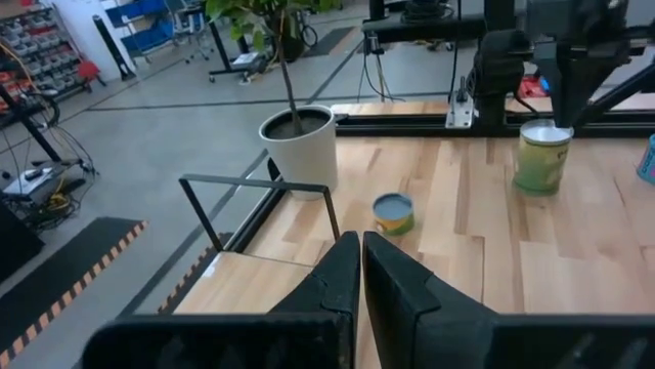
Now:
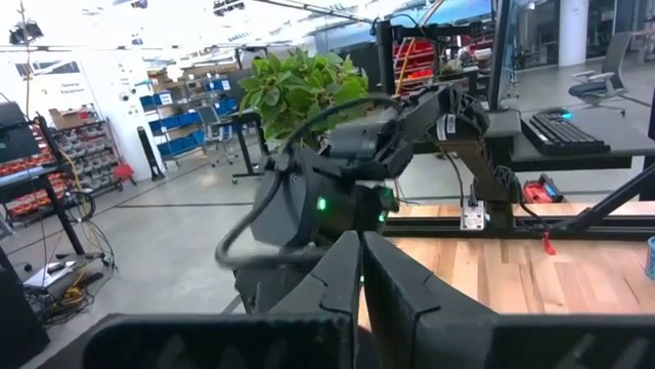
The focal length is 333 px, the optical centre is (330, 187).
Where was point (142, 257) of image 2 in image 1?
[123, 162]
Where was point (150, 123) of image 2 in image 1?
[108, 11]
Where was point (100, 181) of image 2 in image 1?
[64, 82]
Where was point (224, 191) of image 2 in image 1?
[202, 90]
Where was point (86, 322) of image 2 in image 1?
[76, 225]
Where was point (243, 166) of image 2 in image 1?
[219, 62]
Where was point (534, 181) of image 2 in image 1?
[529, 75]
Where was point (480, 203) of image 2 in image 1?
[470, 98]
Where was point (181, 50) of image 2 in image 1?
out of view
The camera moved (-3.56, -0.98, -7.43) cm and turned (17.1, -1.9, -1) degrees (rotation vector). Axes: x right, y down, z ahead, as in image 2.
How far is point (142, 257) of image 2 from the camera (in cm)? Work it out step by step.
Same point in image 1: (123, 162)
Lens distortion: small
With the camera's turn undone = (123, 162) rotated by (-17.1, 1.9, 1) degrees = (134, 259)
Disparity in x = 134 - 142 = -8 px, too small to triangulate
Depth by eye: about 314.8 cm
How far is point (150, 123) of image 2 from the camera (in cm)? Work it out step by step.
Same point in image 1: (108, 11)
Lens distortion: small
With the camera's turn undone = (108, 11) rotated by (-17.1, 1.9, 1) degrees = (147, 123)
Disparity in x = 147 - 150 = -3 px, too small to triangulate
Depth by eye: about 576.5 cm
